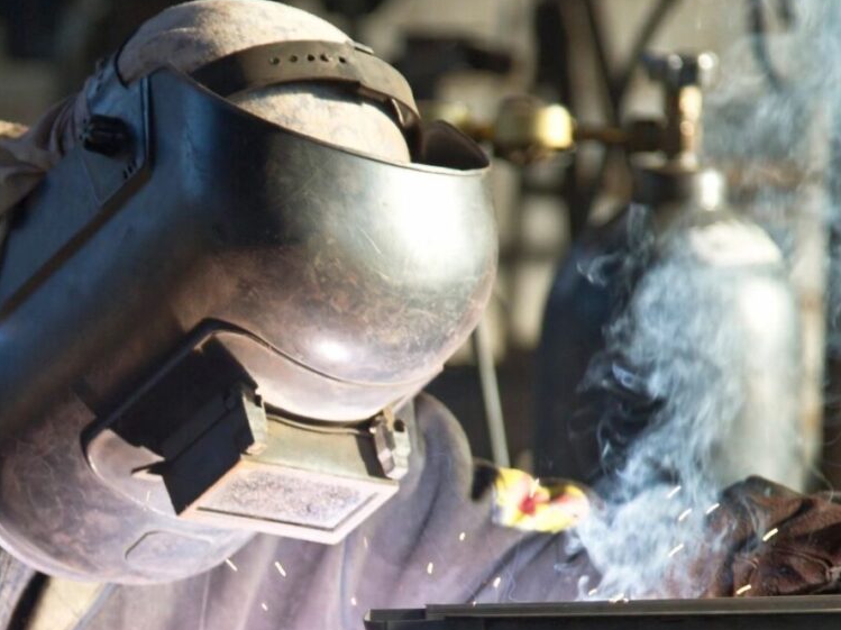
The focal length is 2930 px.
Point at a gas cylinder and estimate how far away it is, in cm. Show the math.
Position in the image: (676, 327)
Edges: (676, 54), (679, 475)
Apparent size = sqrt((679 - 676)^2 + (475 - 54)^2) = 421 px
Physical size: about 32.2 cm
Distance = focal length * physical size / apparent size = 2930 * 32.2 / 421 = 224.1 cm
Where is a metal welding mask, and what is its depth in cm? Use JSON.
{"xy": [218, 322], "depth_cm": 151.6}
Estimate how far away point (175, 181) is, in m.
1.52
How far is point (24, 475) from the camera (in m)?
1.64
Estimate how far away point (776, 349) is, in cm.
227.2
